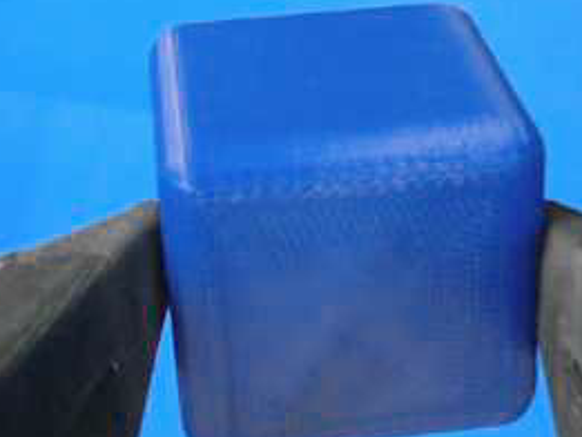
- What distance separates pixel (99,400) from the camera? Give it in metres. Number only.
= 0.135
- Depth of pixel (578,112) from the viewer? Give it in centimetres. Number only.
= 57.9
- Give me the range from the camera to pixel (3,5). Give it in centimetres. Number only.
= 57.4
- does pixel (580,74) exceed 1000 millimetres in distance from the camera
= no
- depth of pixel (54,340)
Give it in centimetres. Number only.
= 11.9
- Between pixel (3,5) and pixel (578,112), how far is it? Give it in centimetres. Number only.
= 23.3
